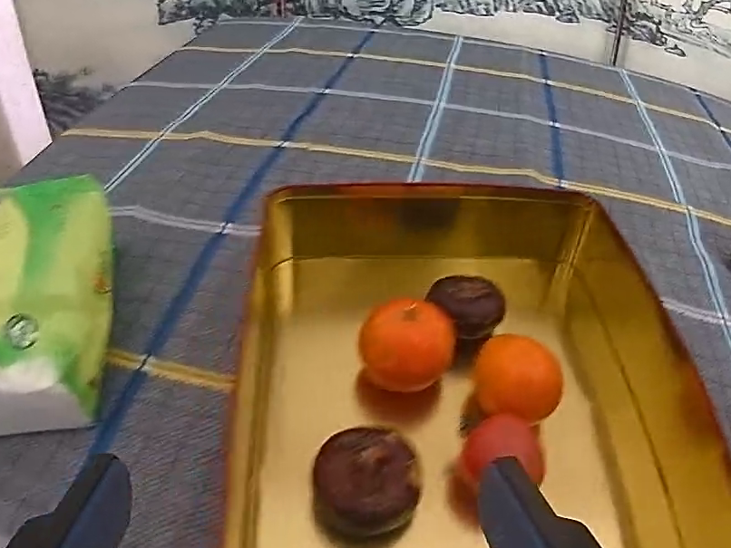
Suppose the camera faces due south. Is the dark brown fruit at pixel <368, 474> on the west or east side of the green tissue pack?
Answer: West.
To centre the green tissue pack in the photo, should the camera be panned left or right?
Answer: Left.
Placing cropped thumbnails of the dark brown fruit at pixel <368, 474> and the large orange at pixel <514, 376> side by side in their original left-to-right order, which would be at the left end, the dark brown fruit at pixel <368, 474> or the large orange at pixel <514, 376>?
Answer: The dark brown fruit.
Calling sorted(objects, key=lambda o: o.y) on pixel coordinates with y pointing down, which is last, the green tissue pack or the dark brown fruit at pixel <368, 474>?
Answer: The dark brown fruit.
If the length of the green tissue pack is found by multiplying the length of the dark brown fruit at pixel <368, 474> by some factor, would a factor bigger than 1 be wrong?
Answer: No.
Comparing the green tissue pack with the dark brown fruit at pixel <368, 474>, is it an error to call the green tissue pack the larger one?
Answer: No.
